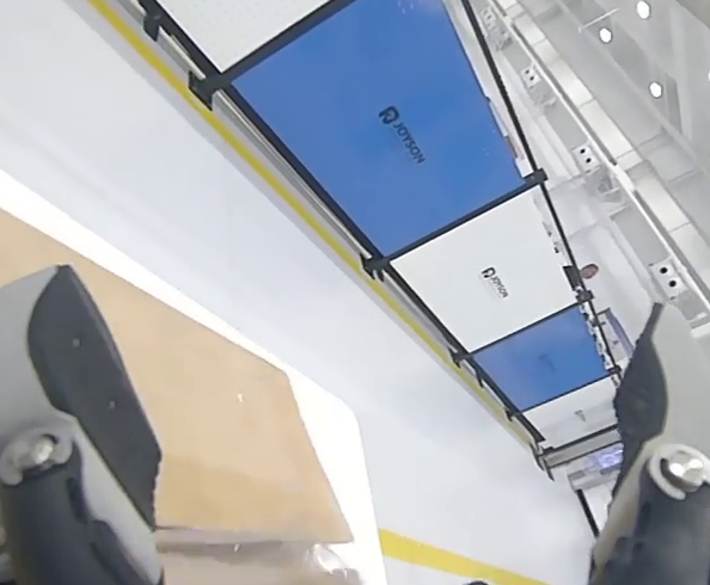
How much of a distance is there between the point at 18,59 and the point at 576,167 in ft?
20.294

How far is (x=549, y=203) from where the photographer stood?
307.3cm

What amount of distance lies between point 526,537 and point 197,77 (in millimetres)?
3348

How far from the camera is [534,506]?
13.945 feet

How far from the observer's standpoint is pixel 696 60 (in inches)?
228.63

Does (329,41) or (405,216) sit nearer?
(329,41)

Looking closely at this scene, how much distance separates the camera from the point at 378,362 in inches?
110.95

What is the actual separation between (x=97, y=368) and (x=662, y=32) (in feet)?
24.164

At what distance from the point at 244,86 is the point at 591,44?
234.19 inches

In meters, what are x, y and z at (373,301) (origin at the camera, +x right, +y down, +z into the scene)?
(0.106, 0.048, 3.133)

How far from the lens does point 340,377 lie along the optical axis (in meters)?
2.362

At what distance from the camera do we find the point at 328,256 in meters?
2.816

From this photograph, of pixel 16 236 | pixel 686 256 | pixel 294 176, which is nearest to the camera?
pixel 16 236

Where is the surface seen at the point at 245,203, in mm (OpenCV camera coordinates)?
(-434, -357, 2289)

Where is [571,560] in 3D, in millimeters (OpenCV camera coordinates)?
(1746, 2167, 4548)

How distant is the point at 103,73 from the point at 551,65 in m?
6.207

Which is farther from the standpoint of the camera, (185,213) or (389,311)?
(389,311)

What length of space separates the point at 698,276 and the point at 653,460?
7122 mm

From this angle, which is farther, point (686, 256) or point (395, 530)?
point (686, 256)

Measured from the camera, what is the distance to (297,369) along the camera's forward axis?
6.834 ft

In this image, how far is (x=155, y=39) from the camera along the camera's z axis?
7.068 feet

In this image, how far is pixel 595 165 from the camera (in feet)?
21.222

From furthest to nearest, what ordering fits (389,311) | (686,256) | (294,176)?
(686,256) > (389,311) > (294,176)
